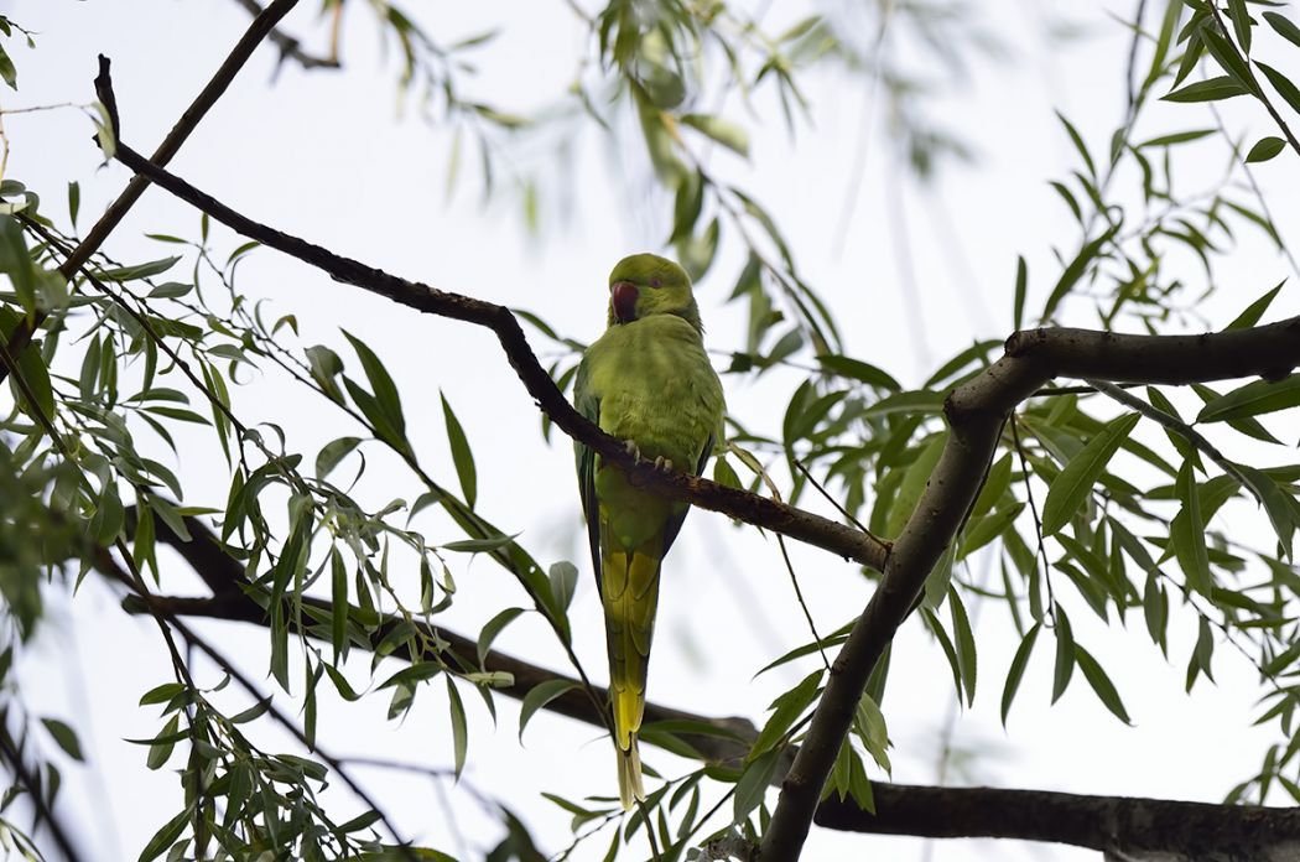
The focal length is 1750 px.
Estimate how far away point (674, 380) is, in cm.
131.9
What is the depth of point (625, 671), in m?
1.233
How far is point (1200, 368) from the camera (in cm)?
88.6
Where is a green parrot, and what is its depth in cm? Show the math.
Position in the image: (664, 431)
Edge pixels: (624, 805), (655, 255)
Size in pixels = √((655 − 624)² + (805 − 255)²) = 551 px
True size ≈ 41.2 cm
Distance = focal length × true size ÷ size in pixels = 1750 × 41.2 ÷ 551 = 130.9 cm
